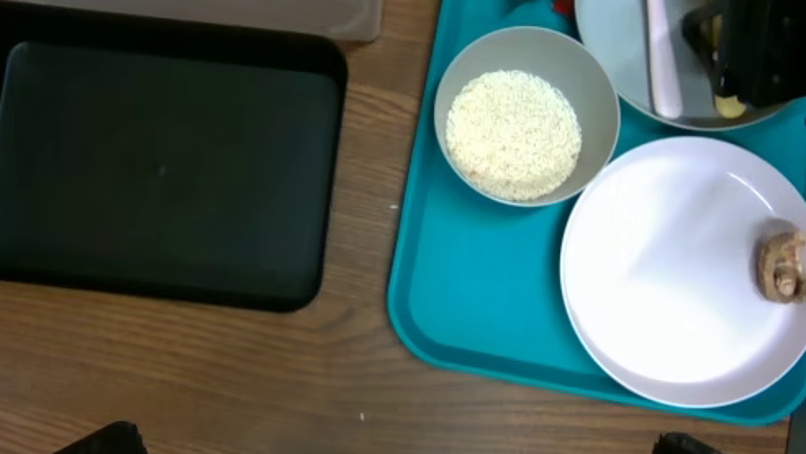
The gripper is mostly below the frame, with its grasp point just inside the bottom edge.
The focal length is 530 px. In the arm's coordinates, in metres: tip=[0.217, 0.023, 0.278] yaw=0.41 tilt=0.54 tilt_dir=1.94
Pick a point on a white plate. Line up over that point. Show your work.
White plate: at (680, 328)
Spot straight below the gripper: (388, 343)
Gap right in the picture ~ 0.209 m
Gap up in the picture ~ 0.013 m
Picture right, in the arm's axes = (cos(yaw), sin(yaw)) = (cos(0.41), sin(0.41)) = (0.917, 0.399)
Picture up, in the arm's axes = (-sin(yaw), cos(yaw)) = (-0.399, 0.917)
Move = gap right * picture right + gap up * picture up = 0.209 * (0.917, 0.399) + 0.013 * (-0.399, 0.917) = (0.186, 0.095) m
New position = tip + move = (0.217, 0.023) + (0.186, 0.095) = (0.403, 0.118) m
Distance to move = sqrt(0.186**2 + 0.095**2) = 0.209 m
Lined up before the move (within 0.02 m)? 0.209 >= 0.02, so no
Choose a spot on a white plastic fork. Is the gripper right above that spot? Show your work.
White plastic fork: at (665, 89)
Spot straight below the gripper: (388, 343)
Gap right in the picture ~ 0.202 m
Gap up in the picture ~ 0.187 m
Picture right, in the arm's axes = (cos(yaw), sin(yaw)) = (cos(0.41), sin(0.41)) = (0.917, 0.399)
Picture up, in the arm's axes = (-sin(yaw), cos(yaw)) = (-0.399, 0.917)
Move = gap right * picture right + gap up * picture up = 0.202 * (0.917, 0.399) + 0.187 * (-0.399, 0.917) = (0.111, 0.252) m
New position = tip + move = (0.217, 0.023) + (0.111, 0.252) = (0.328, 0.275) m
Distance to move = sqrt(0.111**2 + 0.252**2) = 0.275 m
Lined up (within 0.02 m)? 0.275 >= 0.02, so no
